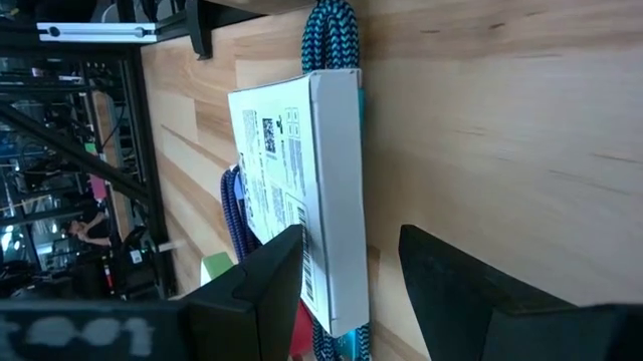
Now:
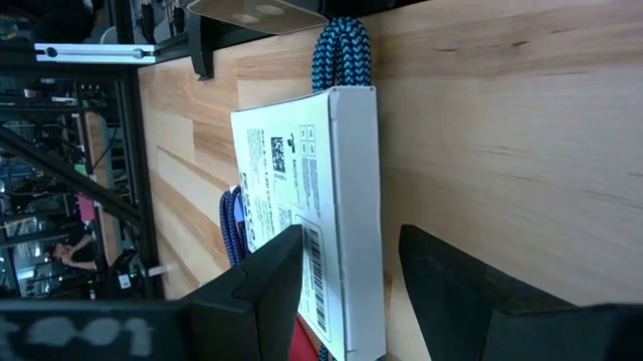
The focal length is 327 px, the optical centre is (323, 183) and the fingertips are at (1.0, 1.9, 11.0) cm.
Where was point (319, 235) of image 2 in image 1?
[305, 212]
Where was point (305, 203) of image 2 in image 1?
[293, 181]
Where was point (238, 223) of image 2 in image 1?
[239, 200]
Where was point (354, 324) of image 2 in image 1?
[337, 293]
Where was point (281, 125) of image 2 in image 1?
[271, 107]
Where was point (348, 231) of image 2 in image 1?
[330, 208]
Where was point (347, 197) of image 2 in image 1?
[328, 176]
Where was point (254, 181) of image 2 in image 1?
[250, 160]
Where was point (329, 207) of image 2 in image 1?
[312, 185]
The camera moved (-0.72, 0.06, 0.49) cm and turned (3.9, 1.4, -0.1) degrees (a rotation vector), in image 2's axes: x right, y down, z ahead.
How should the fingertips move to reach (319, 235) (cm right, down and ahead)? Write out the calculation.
Match in image 1: (305, 212)
Lens distortion: small
Without the rotation = (305, 212) rotated by (-3.9, -1.4, 0.1) degrees = (297, 235)
Parallax in x = 297 − 319 = -22 px
Pixels from centre = 297 − 323 = -26 px
Depth = (focal length × move right − pixels from centre × move ahead) ÷ parallax = (327 × (-0.72) − (-26) × 0.49) ÷ (-22) = (-235.44 − (-12.74)) ÷ (-22) = -222.7 ÷ (-22) = 10.1 cm
Right of the camera = (x − centre x) × depth ÷ focal length = (319 − 323) × 10.1 ÷ 327 = -0.1 cm
Down from the camera = (y − centre y) × depth ÷ focal length = (235 − 183) × 10.1 ÷ 327 = 1.6 cm
From the fingertips = (right, down, depth) − fingertips = (-0.1, 1.6, 10.1) − (1.0, 1.9, 11.0) = (-1.1, -0.3, -0.9) cm
If I closed now, would that point be between the fingertips? yes
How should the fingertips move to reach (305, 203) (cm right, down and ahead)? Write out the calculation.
Match in image 1: (293, 181)
Lens distortion: small
Without the rotation = (293, 181) rotated by (-3.9, -1.4, 0.1) degrees = (285, 203)
Parallax in x = 285 − 305 = -20 px
Pixels from centre = 285 − 323 = -38 px
Depth = (focal length × move right − pixels from centre × move ahead) ÷ parallax = (327 × (-0.72) − (-38) × 0.49) ÷ (-20) = (-235.44 − (-18.62)) ÷ (-20) = -216.82 ÷ (-20) = 10.8 cm
Right of the camera = (x − centre x) × depth ÷ focal length = (305 − 323) × 10.8 ÷ 327 = -0.6 cm
Down from the camera = (y − centre y) × depth ÷ focal length = (203 − 183) × 10.8 ÷ 327 = 0.7 cm
From the fingertips = (right, down, depth) − fingertips = (-0.6, 0.7, 10.8) − (1.0, 1.9, 11.0) = (-1.6, -1.2, -0.2) cm
If I closed now, would that point be between the fingertips? maybe
